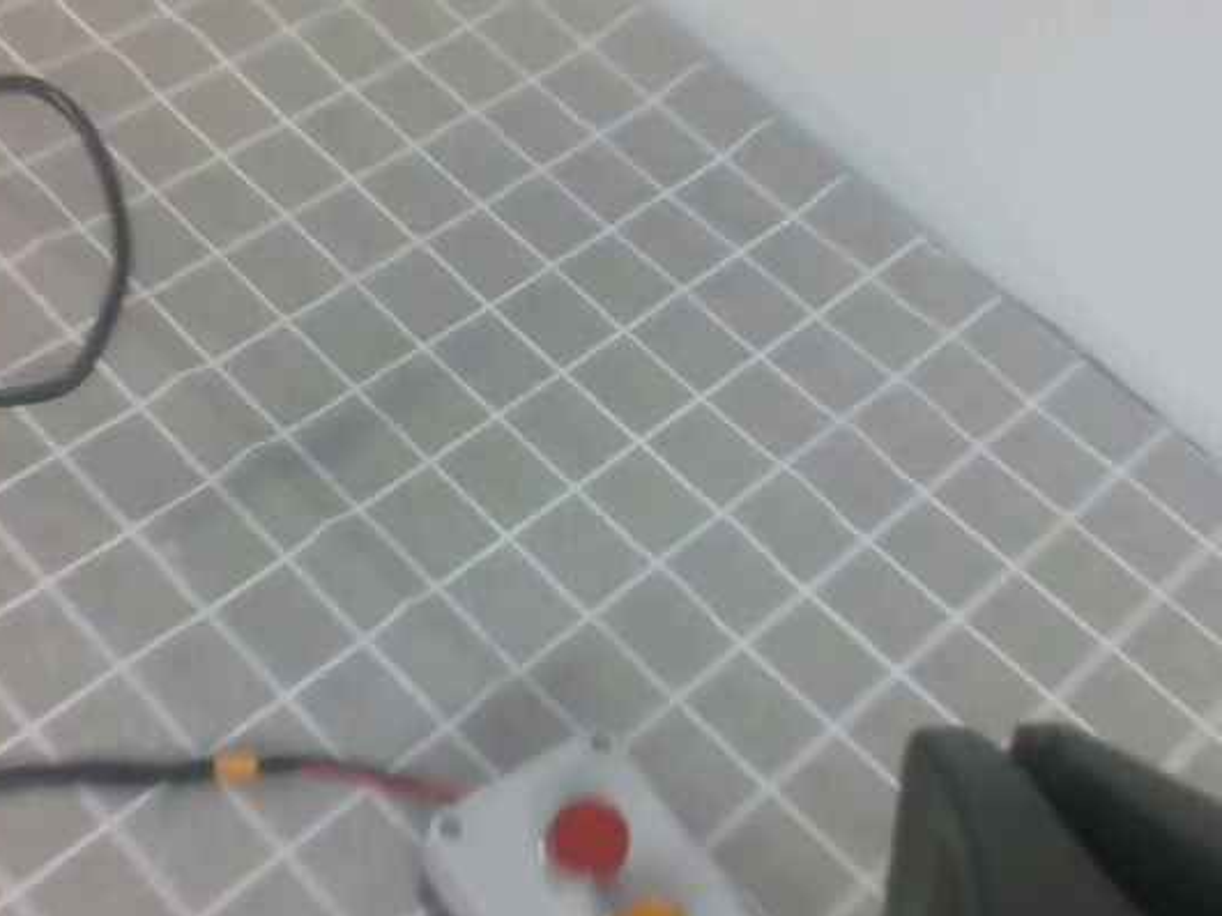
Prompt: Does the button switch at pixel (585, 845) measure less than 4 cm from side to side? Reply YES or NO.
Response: YES

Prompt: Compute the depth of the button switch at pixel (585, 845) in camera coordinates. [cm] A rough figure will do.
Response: around 42 cm

